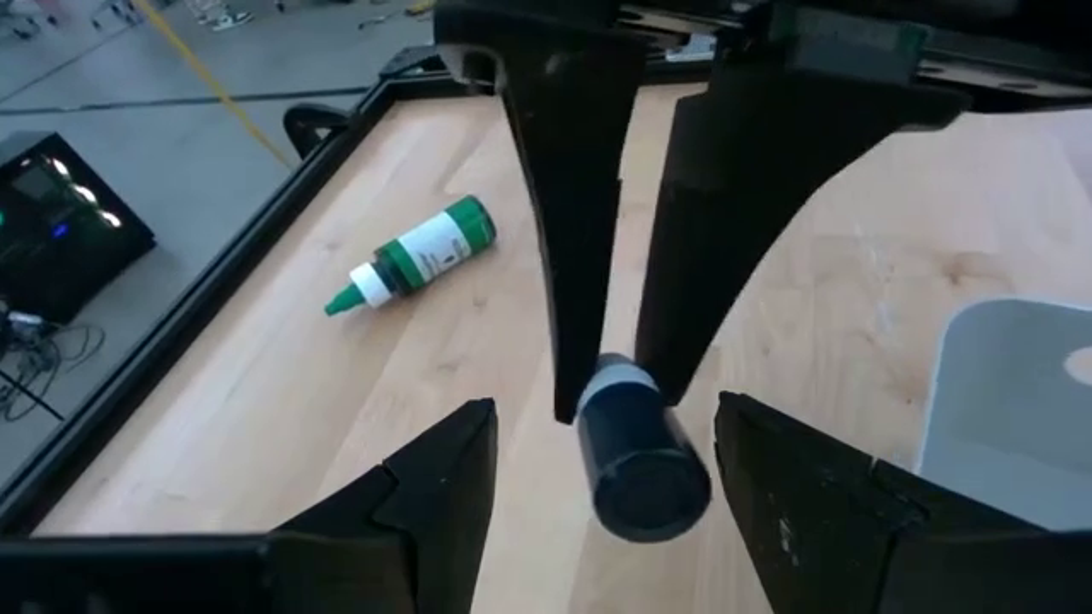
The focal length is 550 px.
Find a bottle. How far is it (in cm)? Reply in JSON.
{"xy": [456, 236], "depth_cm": 35.4}
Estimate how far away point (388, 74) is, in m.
0.568
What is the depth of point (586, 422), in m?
0.103
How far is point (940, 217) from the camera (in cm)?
31.4
